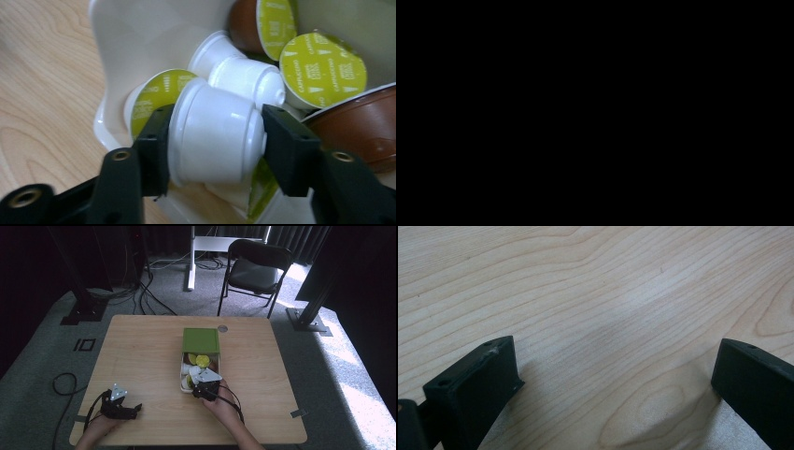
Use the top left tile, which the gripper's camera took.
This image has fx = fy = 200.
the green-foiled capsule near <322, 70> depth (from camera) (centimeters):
12.6
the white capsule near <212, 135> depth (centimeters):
7.8
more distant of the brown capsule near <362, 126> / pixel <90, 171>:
pixel <90, 171>
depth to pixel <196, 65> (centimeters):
14.2
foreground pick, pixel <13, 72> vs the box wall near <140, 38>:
box wall near <140, 38>
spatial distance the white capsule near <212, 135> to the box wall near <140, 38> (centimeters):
6.1
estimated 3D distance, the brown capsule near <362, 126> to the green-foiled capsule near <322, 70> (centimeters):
5.0
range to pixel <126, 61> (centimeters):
10.1
